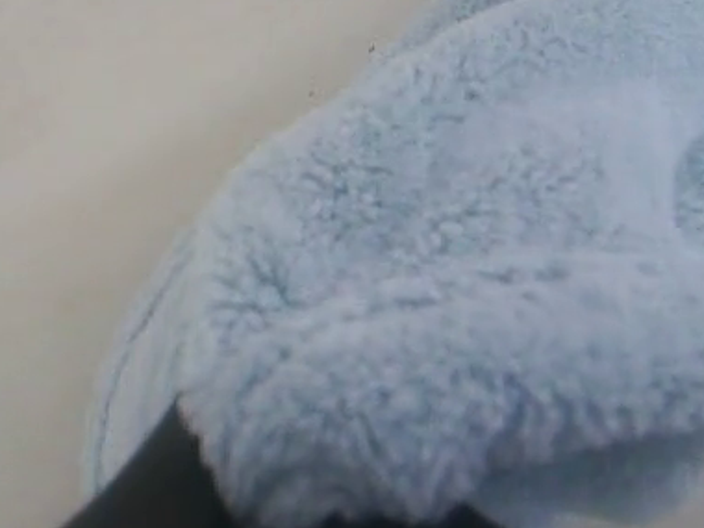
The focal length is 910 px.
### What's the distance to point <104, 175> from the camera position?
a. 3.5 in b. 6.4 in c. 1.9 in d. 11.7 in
d

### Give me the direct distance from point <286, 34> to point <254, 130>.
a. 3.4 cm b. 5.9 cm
a

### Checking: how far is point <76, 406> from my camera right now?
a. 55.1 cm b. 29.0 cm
b

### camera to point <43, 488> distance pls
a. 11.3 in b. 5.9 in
a

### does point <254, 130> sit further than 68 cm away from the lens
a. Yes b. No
b

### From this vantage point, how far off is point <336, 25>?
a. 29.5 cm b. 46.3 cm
a

